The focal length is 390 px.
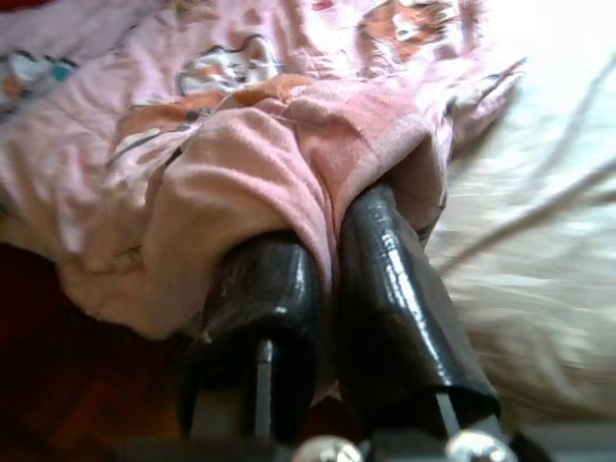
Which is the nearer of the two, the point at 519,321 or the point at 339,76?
the point at 519,321

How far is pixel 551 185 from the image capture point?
0.464 metres

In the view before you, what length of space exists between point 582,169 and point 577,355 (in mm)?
242

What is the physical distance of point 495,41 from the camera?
57.0 cm

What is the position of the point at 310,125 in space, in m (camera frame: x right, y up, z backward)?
(0.001, 0.023, -0.087)

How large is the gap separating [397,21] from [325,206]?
2.263 feet

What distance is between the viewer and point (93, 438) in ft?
2.584

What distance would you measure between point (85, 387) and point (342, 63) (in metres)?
0.835

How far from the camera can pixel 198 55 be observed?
63.8cm

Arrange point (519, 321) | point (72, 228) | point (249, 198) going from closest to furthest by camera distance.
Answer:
point (249, 198) < point (519, 321) < point (72, 228)

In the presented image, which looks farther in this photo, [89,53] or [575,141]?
[89,53]

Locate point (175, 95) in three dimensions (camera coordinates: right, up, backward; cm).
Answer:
(-19.0, 19.6, -56.3)

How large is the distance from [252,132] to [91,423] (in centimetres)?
94.0

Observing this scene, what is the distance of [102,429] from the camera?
794 mm

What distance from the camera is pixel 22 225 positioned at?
19.18 inches

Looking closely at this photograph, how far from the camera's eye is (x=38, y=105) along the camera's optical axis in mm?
574

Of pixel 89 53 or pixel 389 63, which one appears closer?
pixel 389 63

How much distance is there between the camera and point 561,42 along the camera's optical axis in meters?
0.632

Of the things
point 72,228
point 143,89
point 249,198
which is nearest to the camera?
point 249,198

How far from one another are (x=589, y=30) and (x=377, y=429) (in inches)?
33.04

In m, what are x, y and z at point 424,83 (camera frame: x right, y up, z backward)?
(0.163, 0.196, -0.513)

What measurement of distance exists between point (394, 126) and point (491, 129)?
51.5 centimetres

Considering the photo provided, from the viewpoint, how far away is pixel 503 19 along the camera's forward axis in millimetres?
602
